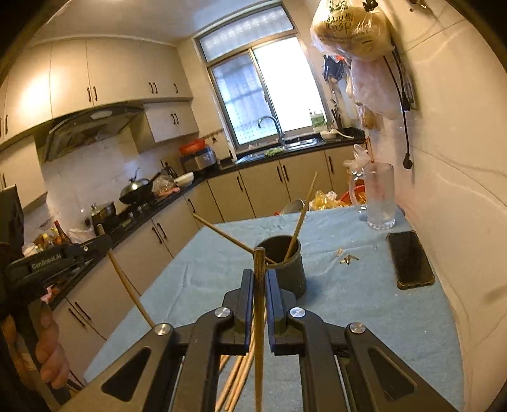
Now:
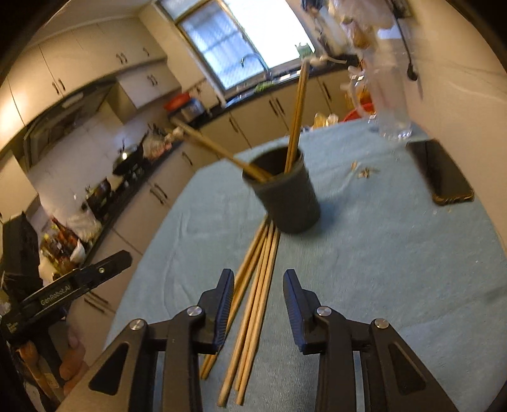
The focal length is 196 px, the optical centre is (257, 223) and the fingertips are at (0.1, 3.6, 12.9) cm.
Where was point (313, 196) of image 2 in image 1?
[303, 275]
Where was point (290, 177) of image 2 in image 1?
[287, 264]
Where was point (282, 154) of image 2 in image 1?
[286, 242]
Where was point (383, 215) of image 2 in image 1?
[354, 294]
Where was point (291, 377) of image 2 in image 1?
[270, 403]
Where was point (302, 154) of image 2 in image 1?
[300, 243]
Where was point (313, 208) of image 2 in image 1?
[301, 285]
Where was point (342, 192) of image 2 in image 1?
[326, 274]
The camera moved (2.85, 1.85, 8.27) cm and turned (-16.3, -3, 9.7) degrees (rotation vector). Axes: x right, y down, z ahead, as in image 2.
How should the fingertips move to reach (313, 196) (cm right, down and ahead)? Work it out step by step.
Match in image 1: (303, 275)
Lens distortion: too large to triangulate
Estimated depth ~ 25.0 cm
Right of the camera ~ 7.5 cm
Down from the camera ~ -3.6 cm
From the fingertips = (right, down, depth) - fingertips = (7.5, -3.6, 25.0) - (0.1, 3.6, 12.9) = (7.4, -7.2, 12.1) cm
Would the fingertips close on that exact spot? no
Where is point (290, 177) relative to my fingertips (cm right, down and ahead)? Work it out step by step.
Match in image 1: (287, 264)
Lens distortion: too large to triangulate
Estimated depth ~ 20.6 cm
Right of the camera ~ 3.6 cm
Down from the camera ~ -5.0 cm
From the fingertips = (right, down, depth) - fingertips = (3.6, -5.0, 20.6) - (0.1, 3.6, 12.9) = (3.5, -8.6, 7.7) cm
Would the fingertips close on that exact spot? no
